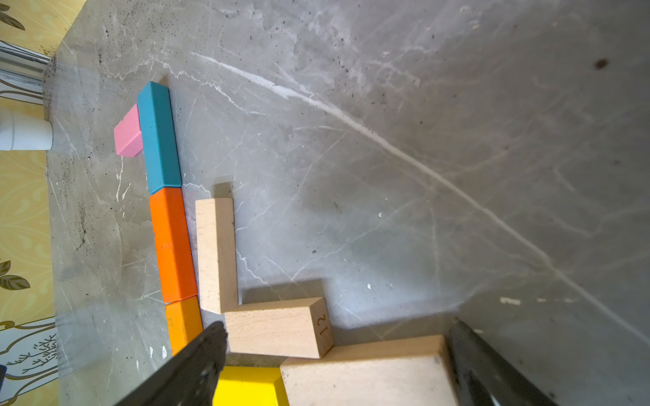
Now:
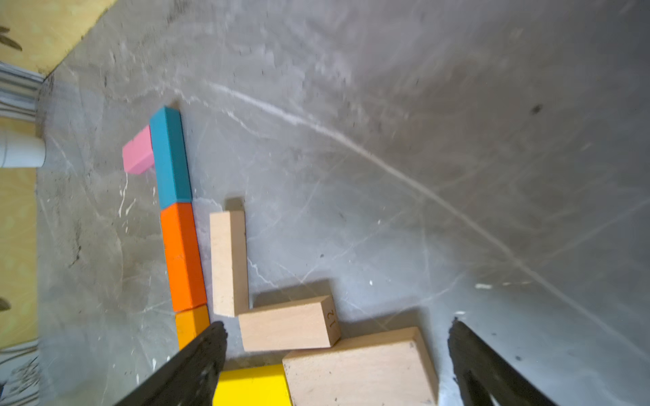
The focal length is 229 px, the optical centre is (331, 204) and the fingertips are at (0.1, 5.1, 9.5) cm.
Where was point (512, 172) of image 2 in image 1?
[559, 152]
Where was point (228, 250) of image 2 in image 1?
[213, 241]
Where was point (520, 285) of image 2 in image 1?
[562, 303]
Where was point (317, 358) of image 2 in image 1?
[319, 367]
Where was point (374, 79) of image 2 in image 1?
[378, 36]
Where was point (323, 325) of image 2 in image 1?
[311, 333]
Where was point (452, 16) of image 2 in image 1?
out of view
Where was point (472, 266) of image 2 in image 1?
[496, 275]
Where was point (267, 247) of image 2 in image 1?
[257, 239]
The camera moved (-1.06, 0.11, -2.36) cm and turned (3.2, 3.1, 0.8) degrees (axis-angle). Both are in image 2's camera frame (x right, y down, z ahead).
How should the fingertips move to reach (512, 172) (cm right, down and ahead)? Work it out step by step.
Same point in image 1: (559, 152)
Lens distortion: small
With the camera's turn undone = (559, 152) rotated by (-3.2, -3.1, -0.8) degrees = (533, 165)
Parallax in x = 533 - 512 = 21 px
Pixels from centre = 533 - 331 = 202 px
Depth = (focal length * move right - pixels from centre * move ahead) / parallax = (229 * (-1.06) - 202 * (-2.36)) / 21 = (-242.74 - (-476.72)) / 21 = 233.98 / 21 = 11.1 cm
Right of the camera = (x - centre x) * depth / focal length = (512 - 331) * 11.1 / 229 = 8.8 cm
Down from the camera = (y - centre y) * depth / focal length = (172 - 204) * 11.1 / 229 = -1.6 cm
From the fingertips = (right, down, depth) - fingertips = (8.8, -1.6, 11.1) - (0.1, 5.1, 9.5) = (8.7, -6.7, 1.6) cm
Between the fingers? no
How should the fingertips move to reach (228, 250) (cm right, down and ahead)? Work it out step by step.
Same point in image 1: (213, 241)
Lens distortion: small
With the camera's turn undone = (213, 241) rotated by (-3.2, -3.1, -0.8) degrees = (196, 257)
Parallax in x = 196 - 228 = -32 px
Pixels from centre = 196 - 331 = -135 px
Depth = (focal length * move right - pixels from centre * move ahead) / parallax = (229 * (-1.06) - (-135) * (-2.36)) / (-32) = (-242.74 - 318.6) / (-32) = -561.34 / (-32) = 17.5 cm
Right of the camera ~ -8.0 cm
Down from the camera ~ 3.3 cm
From the fingertips = (right, down, depth) - fingertips = (-8.0, 3.3, 17.5) - (0.1, 5.1, 9.5) = (-8.1, -1.8, 8.0) cm
Between the fingers? no
